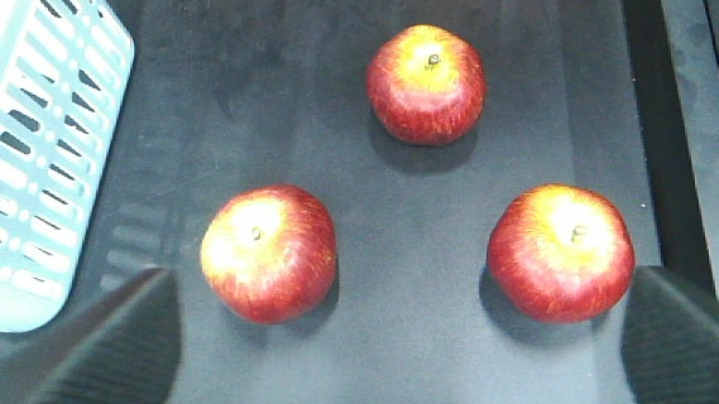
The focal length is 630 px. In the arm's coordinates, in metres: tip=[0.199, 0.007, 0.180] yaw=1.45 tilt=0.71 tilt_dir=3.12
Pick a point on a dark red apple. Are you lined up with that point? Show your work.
Dark red apple: pixel (560, 244)
Spot straight below the gripper: (429, 353)
Gap right in the picture ≈ 0.069 m
Gap up in the picture ≈ 0.054 m
Picture right, in the arm's axes = (cos(yaw), sin(yaw)) = (cos(1.45), sin(1.45)) = (0.121, 0.993)
Picture up, in the arm's axes = (-sin(yaw), cos(yaw)) = (-0.993, 0.121)
Move = gap right × picture right + gap up × picture up = 0.069 × (0.121, 0.993) + 0.054 × (-0.993, 0.121) = (-0.045, 0.075) m
Target = tip + move = (0.199, 0.007) + (-0.045, 0.075) = (0.154, 0.082) m
Distance to move = √((-0.045)² + 0.075²) = 0.087 m
Lined up (within 0.02 m)? 0.087 ≥ 0.02, so no
